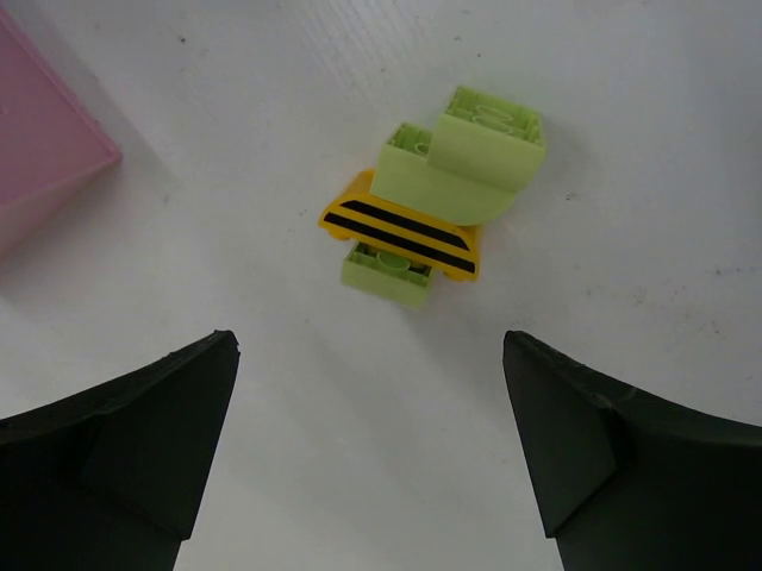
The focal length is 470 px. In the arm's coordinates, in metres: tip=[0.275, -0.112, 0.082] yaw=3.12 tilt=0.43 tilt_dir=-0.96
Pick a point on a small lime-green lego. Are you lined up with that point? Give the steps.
Small lime-green lego: pixel (382, 274)
Going straight down, the gripper lands at: (388, 297)
Gap right in the image: about -0.001 m
Gap up in the image: about 0.010 m
Image right, in the arm's axes = (cos(yaw), sin(yaw)) = (cos(3.12), sin(3.12)) = (-1.000, 0.022)
Image up, in the arm's axes = (-sin(yaw), cos(yaw)) = (-0.022, -1.000)
Move = gap right * image right + gap up * image up = -0.001 * (-1.000, 0.022) + 0.010 * (-0.022, -1.000) = (0.001, -0.010) m
Goal = tip + move = (0.275, -0.112) + (0.001, -0.010) = (0.276, -0.122) m
Length of the move = sqrt(0.001^2 + (-0.010)^2) = 0.010 m
Lined up (within 0.02 m)? 0.010 < 0.02, so yes
